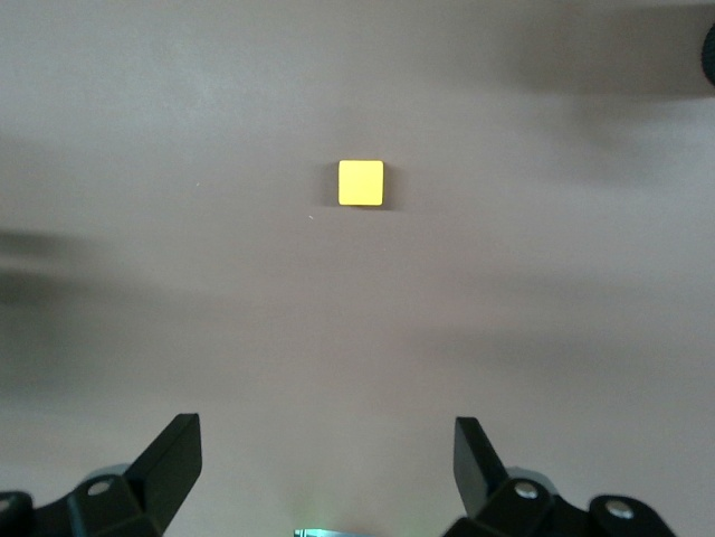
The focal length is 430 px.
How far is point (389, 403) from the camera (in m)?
0.60
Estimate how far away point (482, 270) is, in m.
0.55
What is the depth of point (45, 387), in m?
0.62
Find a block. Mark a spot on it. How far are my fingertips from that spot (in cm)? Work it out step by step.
Where the fingertips would meet: pixel (331, 427), depth: about 16.4 cm
Block: pixel (360, 182), depth: about 48.8 cm
Ahead = object depth - fingertip depth = 48.8 - 16.4 = 32.4 cm
Right of the fingertips: about 1.1 cm
Down from the fingertips: about -15.8 cm
Distance = sqrt(ahead^2 + right^2 + down^2) = sqrt(32.4^2 + 1.1^2 + (-15.8)^2) = 36.1 cm
